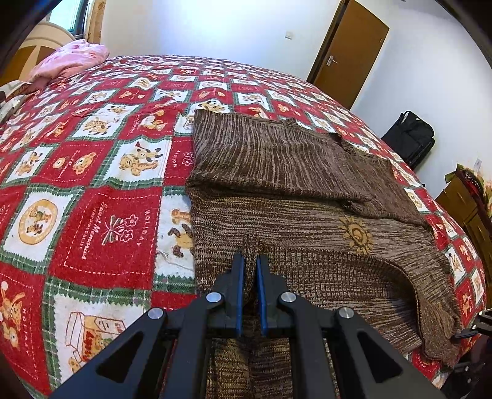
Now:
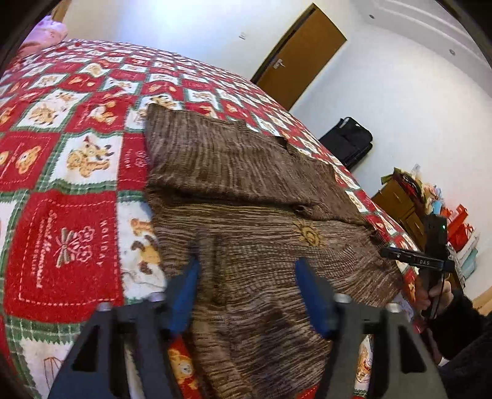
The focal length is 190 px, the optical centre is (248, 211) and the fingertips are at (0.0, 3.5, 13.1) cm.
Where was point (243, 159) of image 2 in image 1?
[290, 155]
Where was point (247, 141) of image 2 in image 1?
[296, 138]
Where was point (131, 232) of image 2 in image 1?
[170, 221]
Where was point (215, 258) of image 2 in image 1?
[246, 248]
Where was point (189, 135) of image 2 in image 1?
[234, 135]
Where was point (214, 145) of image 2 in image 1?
[258, 143]
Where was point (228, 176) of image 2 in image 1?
[271, 171]
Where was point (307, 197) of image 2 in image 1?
[357, 192]
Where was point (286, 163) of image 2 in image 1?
[338, 159]
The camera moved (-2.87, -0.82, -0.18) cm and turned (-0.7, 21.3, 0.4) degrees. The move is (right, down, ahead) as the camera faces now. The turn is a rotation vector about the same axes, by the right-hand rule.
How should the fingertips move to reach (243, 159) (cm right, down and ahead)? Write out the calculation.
Same point in image 1: (290, 155)
Lens distortion: too large to triangulate
Estimated depth ≈ 24.2 cm
Right of the camera ≈ -0.6 cm
Down from the camera ≈ -6.9 cm
From the fingertips = (right, down, depth) - fingertips = (-0.6, -6.9, 24.2) - (0.0, 3.5, 13.1) = (-0.6, -10.4, 11.1) cm
Is that point where the fingertips would close? no
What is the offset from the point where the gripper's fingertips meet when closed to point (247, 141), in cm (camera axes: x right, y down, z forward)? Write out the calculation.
Same point in image 1: (296, 138)
Lens distortion: too large to triangulate
Estimated depth ≈ 28.4 cm
Right of the camera ≈ 0.0 cm
Down from the camera ≈ -11.1 cm
From the fingertips = (right, down, depth) - fingertips = (0.0, -11.1, 28.4) - (0.0, 3.5, 13.1) = (0.0, -14.6, 15.3) cm
Is that point where the fingertips would close? no
